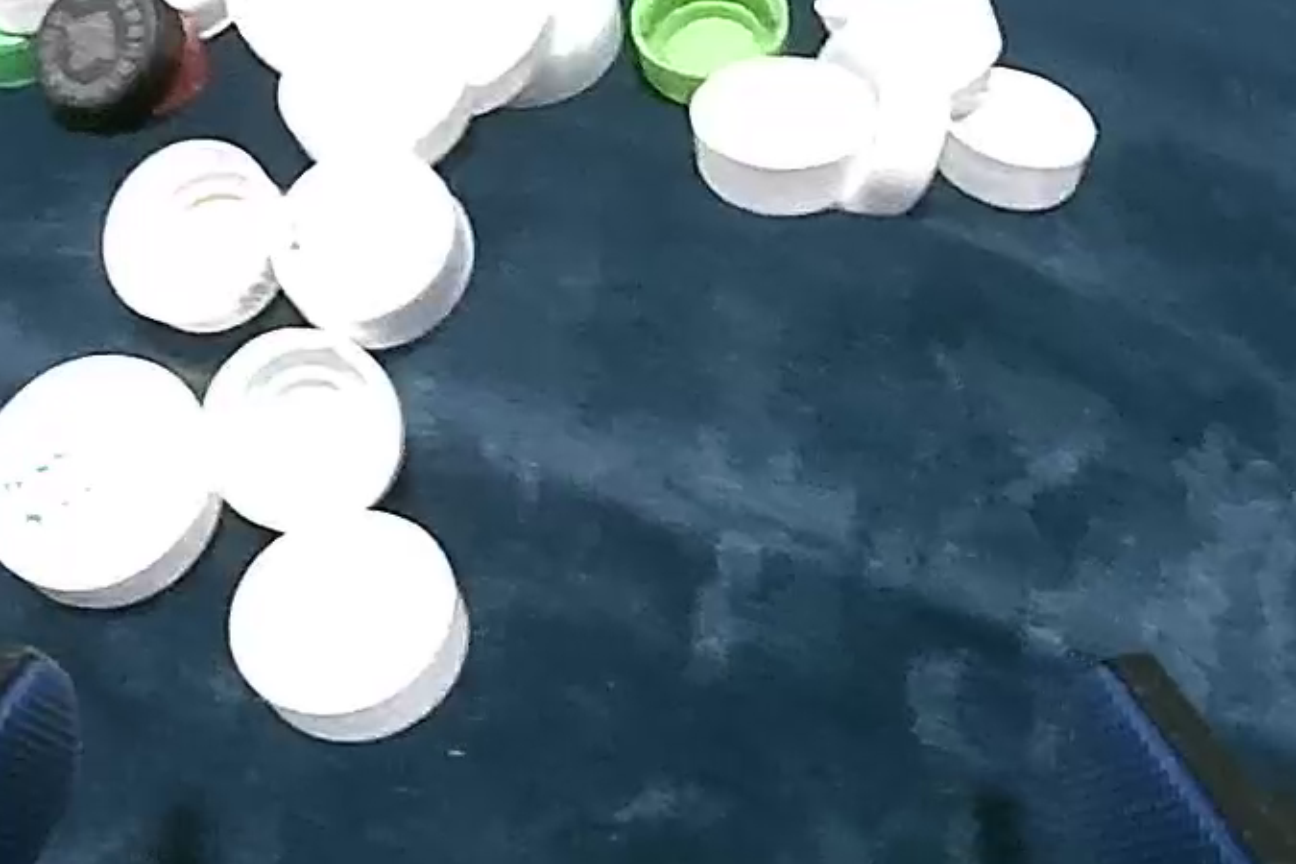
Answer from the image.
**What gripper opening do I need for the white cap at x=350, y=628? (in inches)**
About 1.3 in, judging by the image.

